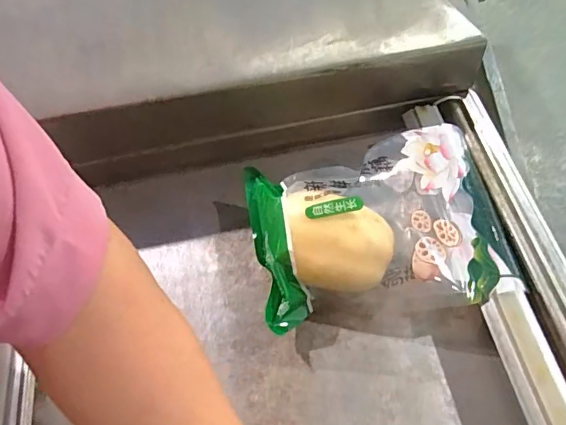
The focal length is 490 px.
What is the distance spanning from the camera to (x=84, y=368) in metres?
0.277

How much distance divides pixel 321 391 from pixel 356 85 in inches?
13.13

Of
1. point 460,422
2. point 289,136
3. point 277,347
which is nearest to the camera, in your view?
point 460,422

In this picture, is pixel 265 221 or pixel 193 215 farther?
pixel 193 215

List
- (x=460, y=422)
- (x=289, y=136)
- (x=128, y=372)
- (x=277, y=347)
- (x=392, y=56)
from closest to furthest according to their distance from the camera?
(x=128, y=372)
(x=460, y=422)
(x=277, y=347)
(x=392, y=56)
(x=289, y=136)

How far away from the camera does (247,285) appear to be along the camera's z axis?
517mm

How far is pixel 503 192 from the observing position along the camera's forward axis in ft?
1.625

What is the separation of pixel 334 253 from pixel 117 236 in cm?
20.8

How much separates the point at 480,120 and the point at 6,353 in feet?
1.735

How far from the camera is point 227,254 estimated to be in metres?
0.539

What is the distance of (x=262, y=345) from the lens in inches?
19.00

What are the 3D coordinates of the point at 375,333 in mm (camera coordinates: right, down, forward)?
(93, 121, 482)

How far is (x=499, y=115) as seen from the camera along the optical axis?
551mm

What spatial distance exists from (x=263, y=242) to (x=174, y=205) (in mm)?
148

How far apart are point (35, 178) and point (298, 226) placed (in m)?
0.252

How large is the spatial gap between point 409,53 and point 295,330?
1.060 ft

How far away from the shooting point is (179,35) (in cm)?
53.6

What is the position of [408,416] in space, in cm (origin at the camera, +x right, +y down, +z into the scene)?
(11.4, 18.5, 43.4)

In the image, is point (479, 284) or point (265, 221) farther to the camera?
point (265, 221)

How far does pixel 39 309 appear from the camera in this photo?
256mm

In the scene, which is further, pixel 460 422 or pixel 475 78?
pixel 475 78

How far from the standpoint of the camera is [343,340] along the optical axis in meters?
0.473

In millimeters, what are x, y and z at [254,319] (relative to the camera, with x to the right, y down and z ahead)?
(-28, 109, 497)
